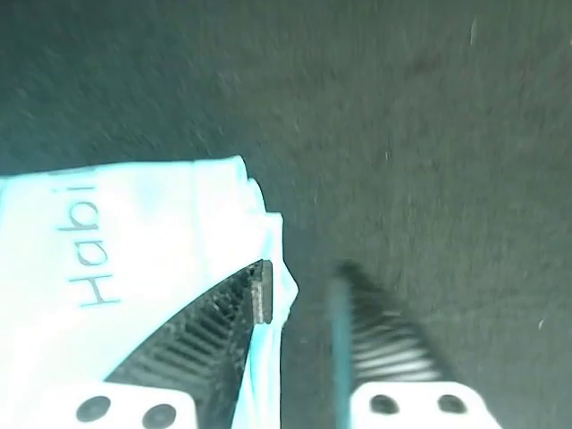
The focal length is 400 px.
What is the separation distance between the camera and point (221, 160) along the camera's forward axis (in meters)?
0.18

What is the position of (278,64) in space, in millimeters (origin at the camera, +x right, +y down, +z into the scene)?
(-7, -64, 172)

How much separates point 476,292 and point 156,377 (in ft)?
0.52

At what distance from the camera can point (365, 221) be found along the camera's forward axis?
0.610 ft

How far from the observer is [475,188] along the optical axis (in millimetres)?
181

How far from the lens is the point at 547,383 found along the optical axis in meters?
0.20

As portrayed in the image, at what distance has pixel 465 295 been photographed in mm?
193

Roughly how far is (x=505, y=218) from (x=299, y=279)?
98 millimetres

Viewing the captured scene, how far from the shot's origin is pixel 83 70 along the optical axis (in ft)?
0.57

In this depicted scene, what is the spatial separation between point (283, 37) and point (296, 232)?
0.09 meters

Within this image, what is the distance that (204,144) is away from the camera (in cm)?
18.1

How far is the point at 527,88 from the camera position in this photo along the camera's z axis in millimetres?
171

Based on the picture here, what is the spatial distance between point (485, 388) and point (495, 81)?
0.15m

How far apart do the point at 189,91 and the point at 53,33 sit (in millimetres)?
62

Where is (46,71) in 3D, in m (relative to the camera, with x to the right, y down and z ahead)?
(-0.108, -0.062, 0.175)

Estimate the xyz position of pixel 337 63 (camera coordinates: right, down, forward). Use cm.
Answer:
(1.8, -6.4, 17.1)

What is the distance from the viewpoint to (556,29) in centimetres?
16.4

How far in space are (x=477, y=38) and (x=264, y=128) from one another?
0.314ft
